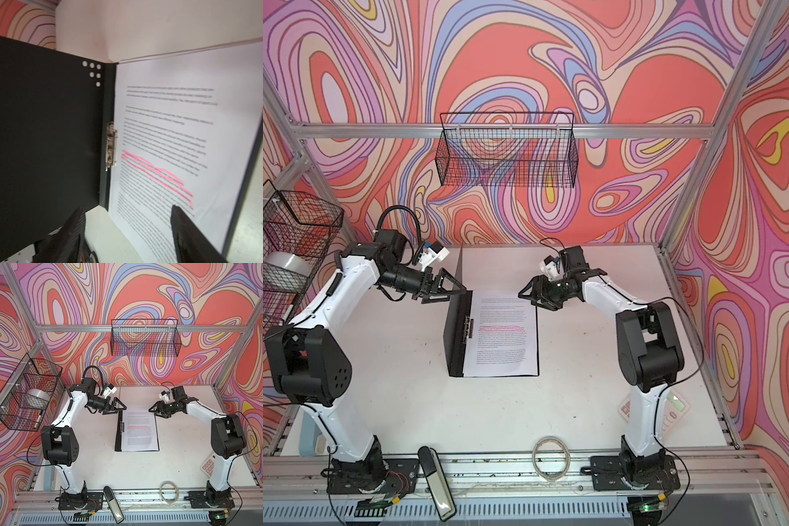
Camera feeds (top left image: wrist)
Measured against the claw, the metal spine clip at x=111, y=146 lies left.
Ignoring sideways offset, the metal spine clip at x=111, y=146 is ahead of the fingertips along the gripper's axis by 20 cm.
